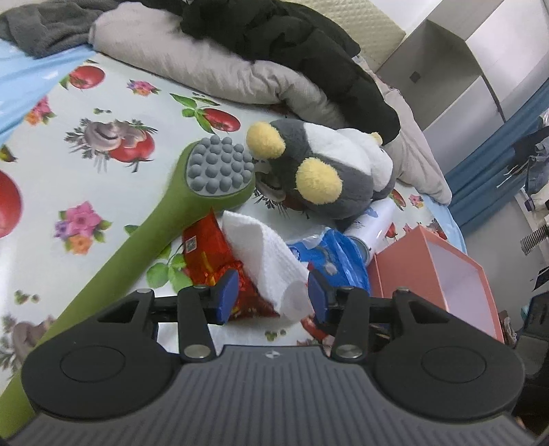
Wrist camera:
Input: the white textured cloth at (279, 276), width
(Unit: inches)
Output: About 1.6 in across.
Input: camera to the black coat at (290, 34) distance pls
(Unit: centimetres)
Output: 44.4 cm, roughly.
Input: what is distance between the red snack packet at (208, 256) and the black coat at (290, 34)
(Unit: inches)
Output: roughly 18.9 in
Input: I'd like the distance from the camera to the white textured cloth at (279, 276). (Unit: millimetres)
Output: Somewhere near 216 mm.
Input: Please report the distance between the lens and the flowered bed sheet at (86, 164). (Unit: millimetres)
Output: That's 232 mm.
